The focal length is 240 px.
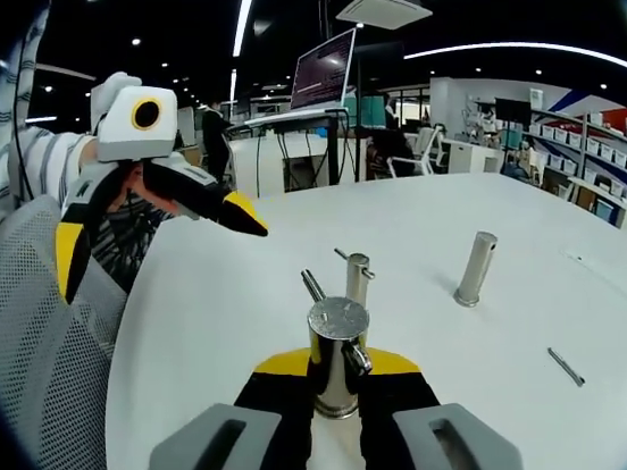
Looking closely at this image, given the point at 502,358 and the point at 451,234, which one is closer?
the point at 502,358

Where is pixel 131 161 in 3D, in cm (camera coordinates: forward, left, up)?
(16.8, 17.0, 6.9)

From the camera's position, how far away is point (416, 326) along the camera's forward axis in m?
0.163

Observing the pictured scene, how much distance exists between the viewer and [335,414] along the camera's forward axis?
91 mm

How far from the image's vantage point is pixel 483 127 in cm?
326.3

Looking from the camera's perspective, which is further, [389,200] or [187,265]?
[389,200]

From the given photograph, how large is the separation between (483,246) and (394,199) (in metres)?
0.295

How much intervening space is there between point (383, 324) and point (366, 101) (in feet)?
5.864

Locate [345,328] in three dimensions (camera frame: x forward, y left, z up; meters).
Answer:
(0.069, -0.010, -0.028)

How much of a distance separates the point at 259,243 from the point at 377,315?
7.00 inches

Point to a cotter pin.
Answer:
(311, 287)

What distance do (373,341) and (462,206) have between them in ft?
1.228

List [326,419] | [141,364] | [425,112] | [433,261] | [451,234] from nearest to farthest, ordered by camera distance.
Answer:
1. [326,419]
2. [141,364]
3. [433,261]
4. [451,234]
5. [425,112]

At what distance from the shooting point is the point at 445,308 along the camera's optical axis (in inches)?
6.88

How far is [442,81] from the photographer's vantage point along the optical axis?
4.372m

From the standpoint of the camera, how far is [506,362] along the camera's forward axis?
112 mm

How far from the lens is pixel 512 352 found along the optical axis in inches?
4.62

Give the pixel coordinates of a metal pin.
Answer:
[337, 342]

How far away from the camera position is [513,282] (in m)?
0.188
